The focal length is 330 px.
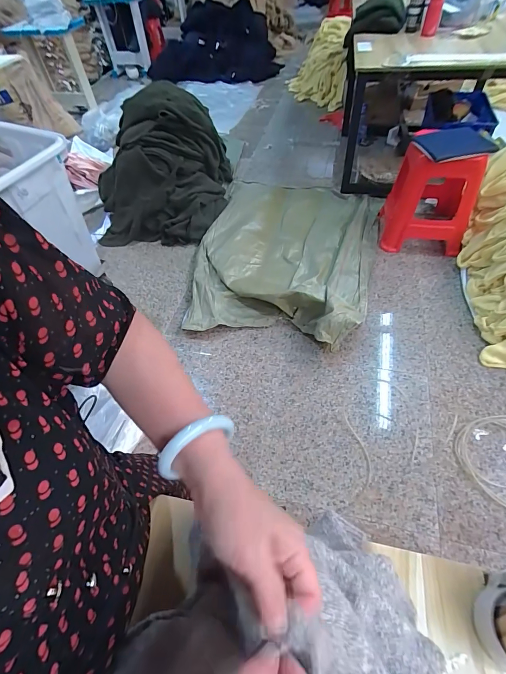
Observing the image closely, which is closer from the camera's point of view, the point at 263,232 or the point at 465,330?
the point at 465,330

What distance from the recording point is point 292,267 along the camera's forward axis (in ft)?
6.09

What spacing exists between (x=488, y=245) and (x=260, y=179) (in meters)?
1.51

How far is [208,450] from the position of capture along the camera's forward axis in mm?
256

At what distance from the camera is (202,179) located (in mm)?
2074

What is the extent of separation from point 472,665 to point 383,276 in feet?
5.22

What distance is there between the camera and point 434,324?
1.56 meters

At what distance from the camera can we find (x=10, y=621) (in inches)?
7.30

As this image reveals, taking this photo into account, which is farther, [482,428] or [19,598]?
[482,428]

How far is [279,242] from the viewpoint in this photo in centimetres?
195.1

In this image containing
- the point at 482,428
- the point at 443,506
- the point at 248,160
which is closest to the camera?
the point at 443,506

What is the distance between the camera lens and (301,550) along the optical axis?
233 mm

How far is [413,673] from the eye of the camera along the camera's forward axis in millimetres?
327

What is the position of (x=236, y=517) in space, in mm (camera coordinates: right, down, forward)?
(-11, 120, 223)

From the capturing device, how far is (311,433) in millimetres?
1290

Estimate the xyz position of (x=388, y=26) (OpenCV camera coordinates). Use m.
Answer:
(0.775, -1.776, 1.917)

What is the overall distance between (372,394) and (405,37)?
7.063 feet

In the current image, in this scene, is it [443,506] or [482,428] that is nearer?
[443,506]

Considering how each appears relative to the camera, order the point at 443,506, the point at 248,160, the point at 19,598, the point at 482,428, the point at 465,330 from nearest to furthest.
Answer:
the point at 19,598 < the point at 443,506 < the point at 482,428 < the point at 465,330 < the point at 248,160

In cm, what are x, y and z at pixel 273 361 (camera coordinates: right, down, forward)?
(9.1, 11.1, 150.1)

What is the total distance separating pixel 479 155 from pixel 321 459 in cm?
146.5

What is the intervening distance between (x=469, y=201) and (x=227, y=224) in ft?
4.28

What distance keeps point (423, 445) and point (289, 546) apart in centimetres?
118.7
